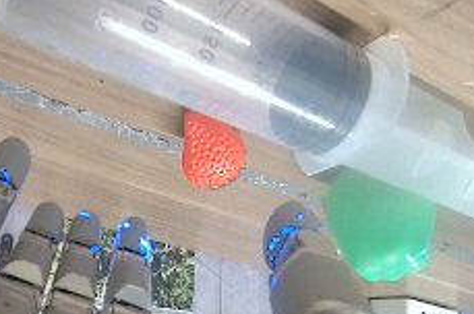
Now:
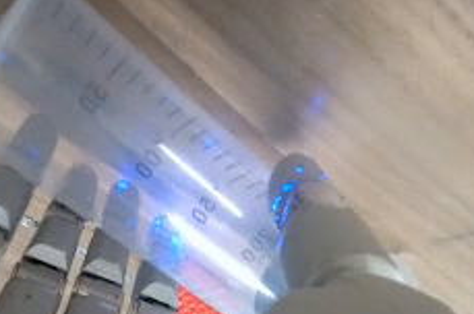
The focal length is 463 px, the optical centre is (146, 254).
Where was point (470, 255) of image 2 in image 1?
[458, 20]
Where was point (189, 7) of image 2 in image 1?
out of view
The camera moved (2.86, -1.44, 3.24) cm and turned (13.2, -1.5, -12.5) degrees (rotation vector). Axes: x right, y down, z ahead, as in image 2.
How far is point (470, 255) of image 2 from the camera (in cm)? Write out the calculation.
Match in image 1: (458, 20)
Lens distortion: small, but non-square pixels can throw off triangulation
Depth ≈ 17.2 cm
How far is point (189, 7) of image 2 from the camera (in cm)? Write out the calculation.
Match in image 1: out of view, so can't triangulate
Depth ≈ 12.6 cm
